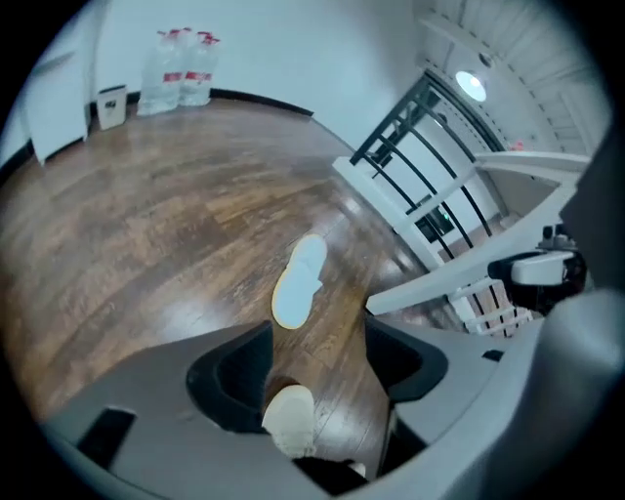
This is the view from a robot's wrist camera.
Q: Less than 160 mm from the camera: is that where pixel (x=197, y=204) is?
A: no
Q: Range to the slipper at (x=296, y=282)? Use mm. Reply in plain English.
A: I'd say 419 mm.
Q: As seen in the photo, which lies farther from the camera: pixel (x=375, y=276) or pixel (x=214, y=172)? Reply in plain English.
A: Pixel (x=375, y=276).
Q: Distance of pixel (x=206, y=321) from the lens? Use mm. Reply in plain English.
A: The depth is 257 mm.
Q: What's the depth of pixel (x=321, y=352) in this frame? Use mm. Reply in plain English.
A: I'd estimate 355 mm.
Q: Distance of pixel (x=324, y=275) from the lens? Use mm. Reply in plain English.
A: About 493 mm from the camera.
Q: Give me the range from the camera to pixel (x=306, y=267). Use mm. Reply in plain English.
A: Roughly 463 mm from the viewpoint.
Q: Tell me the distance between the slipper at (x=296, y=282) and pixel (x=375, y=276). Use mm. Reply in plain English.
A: I get 401 mm.
